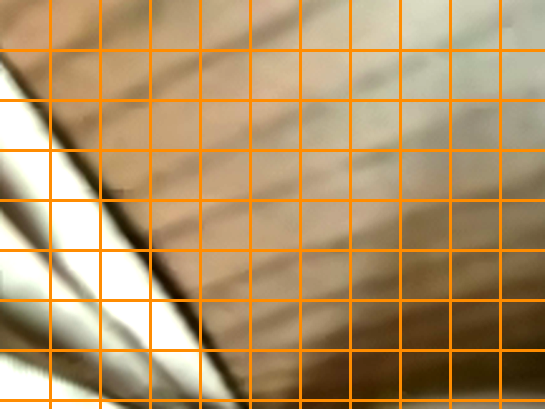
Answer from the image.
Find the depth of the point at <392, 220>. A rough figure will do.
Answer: 4 inches
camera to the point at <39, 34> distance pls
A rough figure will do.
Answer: 4 inches
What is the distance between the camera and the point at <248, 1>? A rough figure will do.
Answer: 4 inches
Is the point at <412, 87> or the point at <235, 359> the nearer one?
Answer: the point at <412, 87>
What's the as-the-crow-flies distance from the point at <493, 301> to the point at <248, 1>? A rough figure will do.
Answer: 2 inches
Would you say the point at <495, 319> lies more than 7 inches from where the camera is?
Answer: no
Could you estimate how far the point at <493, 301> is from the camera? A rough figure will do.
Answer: 4 inches
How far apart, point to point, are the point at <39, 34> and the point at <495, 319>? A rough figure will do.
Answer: 3 inches
